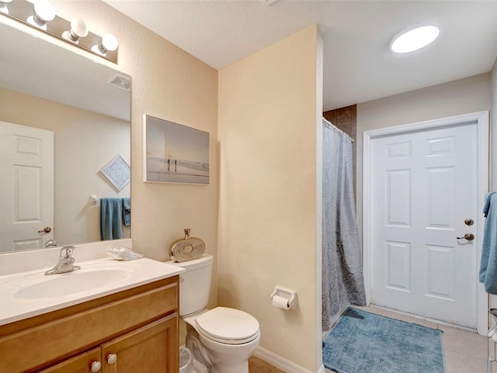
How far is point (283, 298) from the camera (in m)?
1.714
